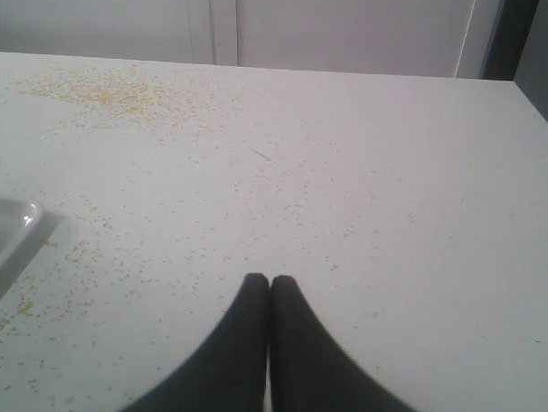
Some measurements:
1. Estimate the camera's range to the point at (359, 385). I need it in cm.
7.1 cm
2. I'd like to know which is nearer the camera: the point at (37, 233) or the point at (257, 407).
the point at (257, 407)
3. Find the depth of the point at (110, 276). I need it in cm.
34.3 cm
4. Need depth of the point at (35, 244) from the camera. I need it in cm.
37.1 cm
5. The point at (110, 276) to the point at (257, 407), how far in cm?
30.5 cm
